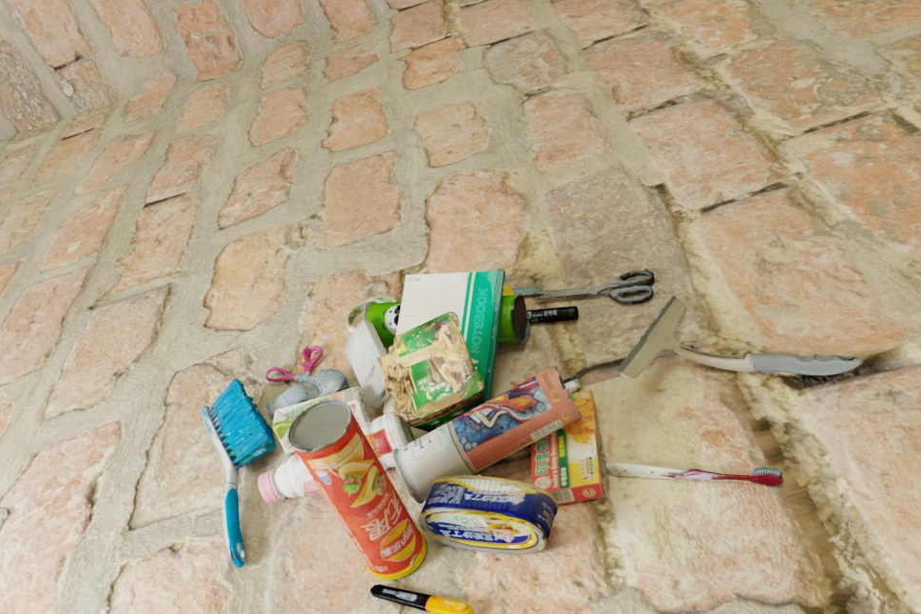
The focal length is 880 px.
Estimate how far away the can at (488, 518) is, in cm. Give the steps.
Edges: (422, 505), (553, 523)
Real span parallel to the image plane: about 14.2 cm
Span in the image = sqrt((553 - 422)^2 + (523 - 505)^2) = 132 px
Distance = focal length * real span / span in the image = 880 * 14.2 / 132 = 94.7 cm
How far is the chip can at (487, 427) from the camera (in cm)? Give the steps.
Edges: (400, 479), (566, 392)
Real span parallel to the image plane: about 21.6 cm
Span in the image = sqrt((566 - 400)^2 + (479 - 392)^2) = 187 px
Distance = focal length * real span / span in the image = 880 * 21.6 / 187 = 101.6 cm
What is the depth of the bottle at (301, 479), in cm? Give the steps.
Edges: (261, 496), (410, 431)
Real span parallel to the image plane: about 20.2 cm
Span in the image = sqrt((410 - 261)^2 + (496 - 431)^2) = 163 px
Distance = focal length * real span / span in the image = 880 * 20.2 / 163 = 109.1 cm
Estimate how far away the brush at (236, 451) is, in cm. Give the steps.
Edges: (211, 404), (243, 564)
Real span parallel to the image plane: about 21.4 cm
Span in the image = sqrt((243 - 211)^2 + (564 - 404)^2) = 163 px
Distance = focal length * real span / span in the image = 880 * 21.4 / 163 = 115.5 cm
